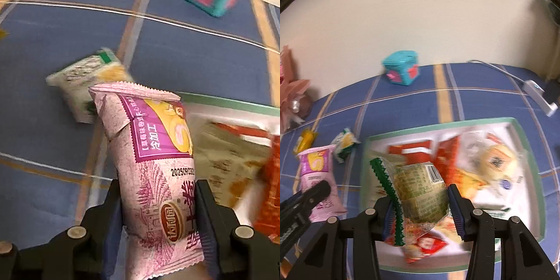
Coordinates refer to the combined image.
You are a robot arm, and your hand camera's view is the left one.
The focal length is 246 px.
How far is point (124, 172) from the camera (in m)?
0.105
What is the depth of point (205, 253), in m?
0.087
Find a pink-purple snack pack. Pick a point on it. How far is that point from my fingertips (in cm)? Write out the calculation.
Where the fingertips would meet: pixel (156, 188), depth ≈ 13.1 cm
Pink-purple snack pack: pixel (154, 169), depth ≈ 10.4 cm
Ahead = object depth - fingertip depth = 10.4 - 13.1 = -2.7 cm
Right of the fingertips ≈ -0.1 cm
Down from the fingertips ≈ -1.5 cm
Total distance = √(ahead² + right² + down²) = √((-2.7)² + (-0.1)² + (-1.5)²) = 3.1 cm
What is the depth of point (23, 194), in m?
0.194
